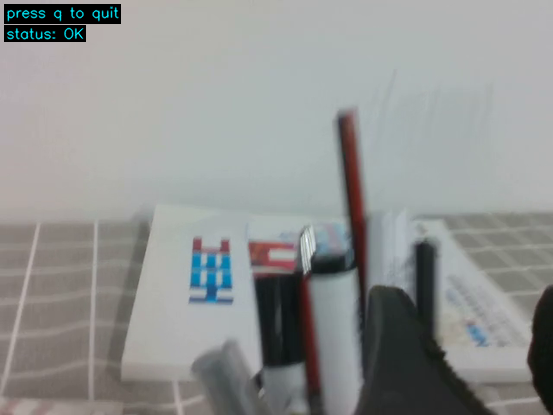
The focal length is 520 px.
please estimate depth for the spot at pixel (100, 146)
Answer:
461 mm
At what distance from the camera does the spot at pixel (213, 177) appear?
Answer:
499 mm
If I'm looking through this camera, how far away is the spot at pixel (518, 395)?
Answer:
350 mm
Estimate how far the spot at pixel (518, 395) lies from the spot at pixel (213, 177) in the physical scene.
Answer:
307 mm
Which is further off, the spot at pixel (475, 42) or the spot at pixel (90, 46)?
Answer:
the spot at pixel (475, 42)
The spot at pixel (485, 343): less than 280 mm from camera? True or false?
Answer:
false
